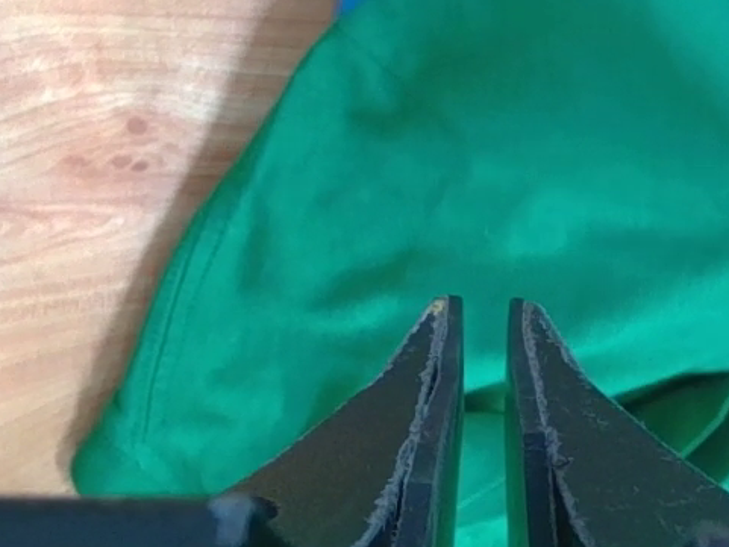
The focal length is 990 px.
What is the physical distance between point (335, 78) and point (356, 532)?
225 mm

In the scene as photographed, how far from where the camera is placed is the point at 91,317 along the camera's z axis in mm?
295

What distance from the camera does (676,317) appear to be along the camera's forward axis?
0.301 m

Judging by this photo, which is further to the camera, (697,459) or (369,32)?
(697,459)

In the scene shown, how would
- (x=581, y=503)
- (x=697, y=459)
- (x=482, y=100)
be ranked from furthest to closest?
1. (x=697, y=459)
2. (x=482, y=100)
3. (x=581, y=503)

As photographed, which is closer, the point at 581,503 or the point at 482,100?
the point at 581,503

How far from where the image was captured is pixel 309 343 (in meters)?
0.298

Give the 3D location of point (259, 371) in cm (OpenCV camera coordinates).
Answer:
(-3.0, 2.9, 30.0)

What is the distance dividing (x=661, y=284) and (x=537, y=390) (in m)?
0.194

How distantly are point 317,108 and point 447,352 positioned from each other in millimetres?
175

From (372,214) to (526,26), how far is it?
0.234 ft

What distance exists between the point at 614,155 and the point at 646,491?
0.195 metres

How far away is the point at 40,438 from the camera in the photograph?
11.79 inches

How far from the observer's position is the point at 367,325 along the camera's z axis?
0.971 feet

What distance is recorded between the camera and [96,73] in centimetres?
27.6

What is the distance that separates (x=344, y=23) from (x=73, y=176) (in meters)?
0.086

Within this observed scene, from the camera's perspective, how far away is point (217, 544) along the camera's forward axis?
1.35 inches

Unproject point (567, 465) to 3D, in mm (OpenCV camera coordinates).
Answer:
(18, 17, 85)

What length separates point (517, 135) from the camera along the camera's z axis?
0.272 metres

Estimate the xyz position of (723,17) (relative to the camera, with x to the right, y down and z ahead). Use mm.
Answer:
(87, -62, 226)

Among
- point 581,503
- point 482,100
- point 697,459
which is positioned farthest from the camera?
point 697,459

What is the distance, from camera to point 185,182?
0.958 feet
